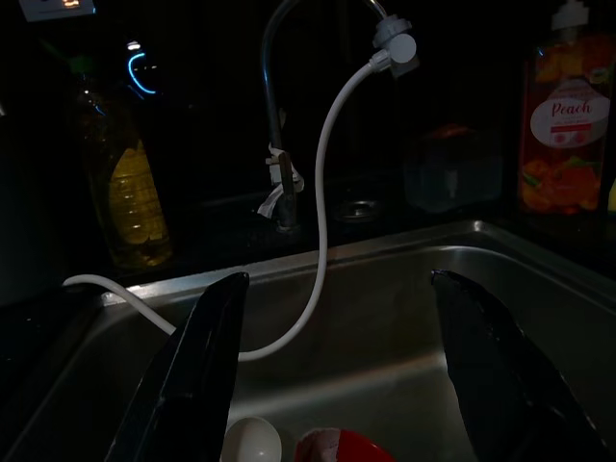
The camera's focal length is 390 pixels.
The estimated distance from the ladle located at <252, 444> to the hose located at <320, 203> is 293 mm.
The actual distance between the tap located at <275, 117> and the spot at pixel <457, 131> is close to 243 mm.
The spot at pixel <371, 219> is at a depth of 535 mm.
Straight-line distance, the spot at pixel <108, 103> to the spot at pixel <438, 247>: 436 mm.
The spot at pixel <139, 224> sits 488 mm from the camera.
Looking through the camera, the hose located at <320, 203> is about 478 mm away.
